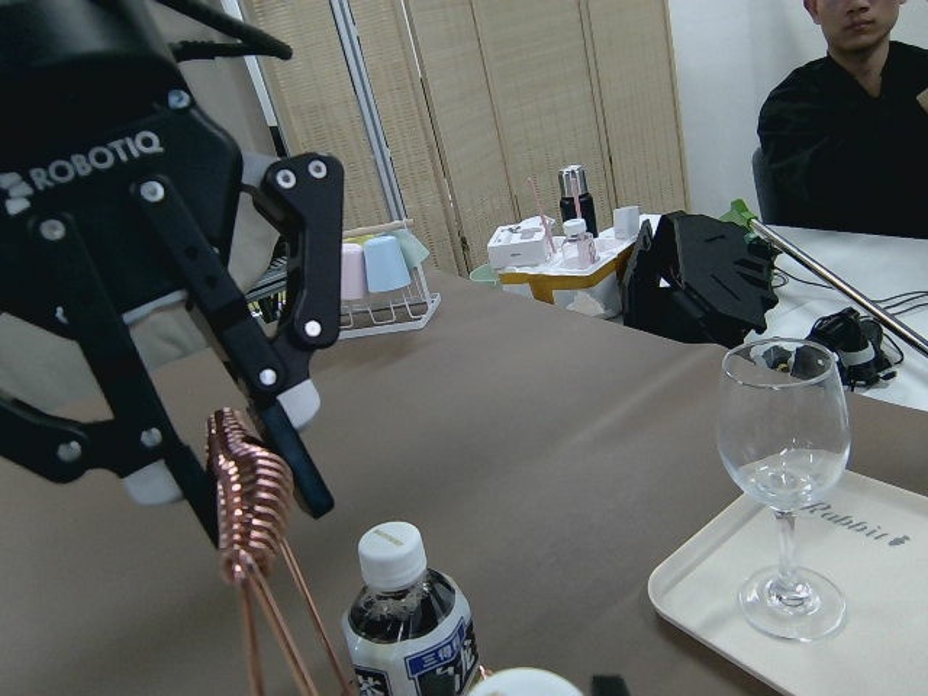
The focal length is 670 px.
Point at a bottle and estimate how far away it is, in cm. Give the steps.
Location: (408, 627)
Opposite edges: (348, 609), (469, 609)
Span in the image = 469 - 348 = 121 px
Actual span ≈ 5.8 cm
Distance = focal length × actual span / span in the image = 670 × 5.8 / 121 = 32.1 cm
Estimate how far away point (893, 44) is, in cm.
143.6
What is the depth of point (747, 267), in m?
1.015
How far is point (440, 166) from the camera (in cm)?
193.5
